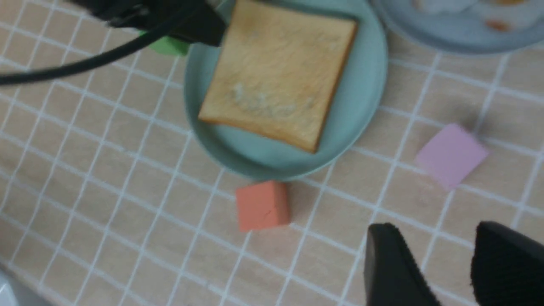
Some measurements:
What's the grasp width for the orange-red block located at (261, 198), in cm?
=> 4 centimetres
